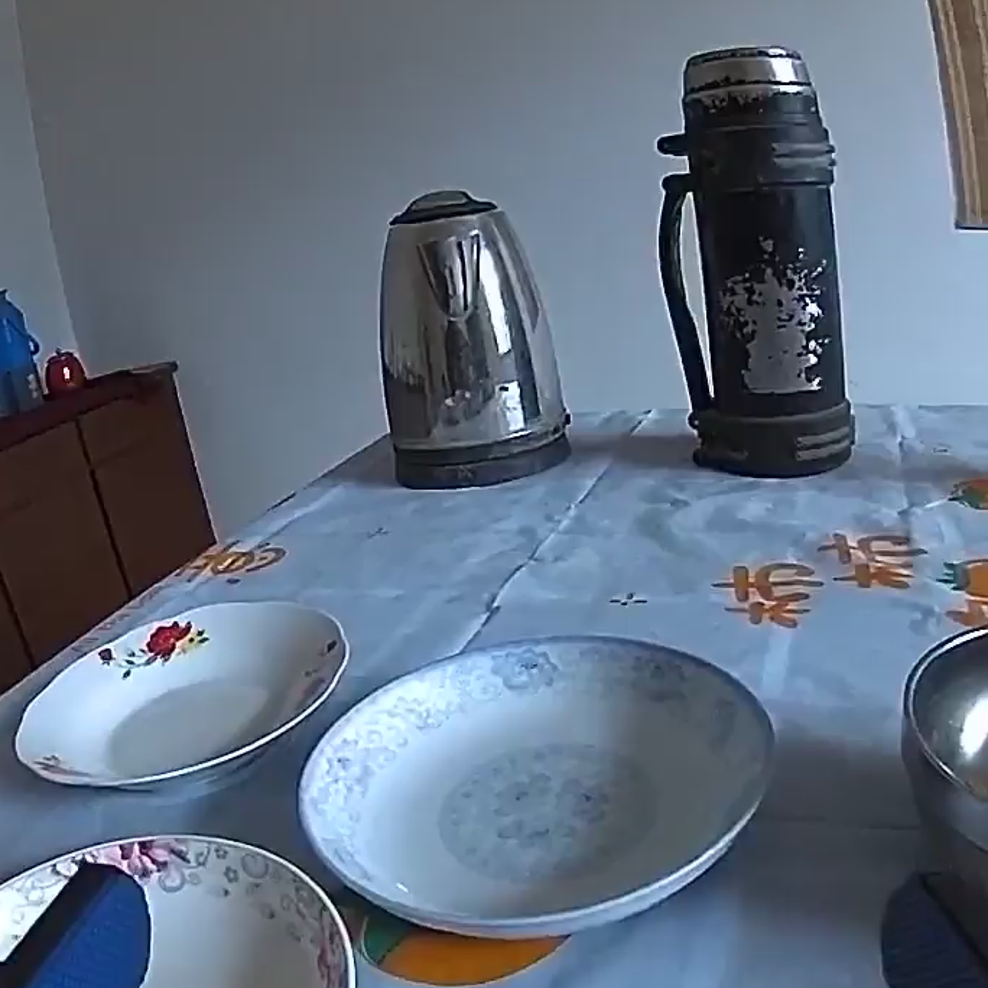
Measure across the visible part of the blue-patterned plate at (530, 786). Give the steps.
Physical span ≈ 17.1 cm
Opposite edges: (301, 812), (768, 764)
Apparent span = √((768 - 301)² + (812 - 764)²) = 469 px
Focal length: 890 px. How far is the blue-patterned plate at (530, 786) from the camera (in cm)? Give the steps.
Distance from the camera = focal length · physical span / apparent span = 890 · 17.1 / 469 = 32.4 cm
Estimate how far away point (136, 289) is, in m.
2.417
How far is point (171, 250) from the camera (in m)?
2.308
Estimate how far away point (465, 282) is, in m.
0.687
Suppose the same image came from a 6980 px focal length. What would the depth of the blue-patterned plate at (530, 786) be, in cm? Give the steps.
Distance from the camera = focal length · physical span / apparent span = 6980 · 17.1 / 469 = 254.5 cm
